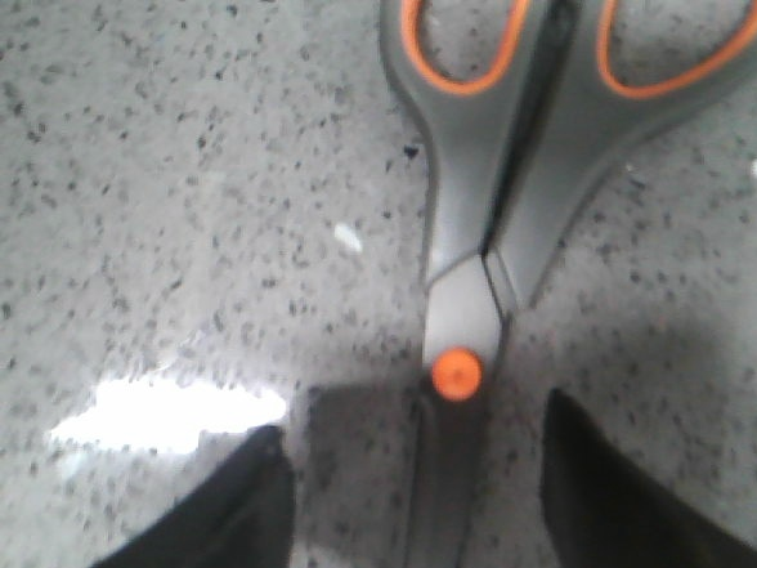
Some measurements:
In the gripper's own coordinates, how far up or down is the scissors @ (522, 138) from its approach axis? 5.5 centimetres up
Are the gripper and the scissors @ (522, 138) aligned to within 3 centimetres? Nope
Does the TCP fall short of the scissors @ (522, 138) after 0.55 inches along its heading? Yep
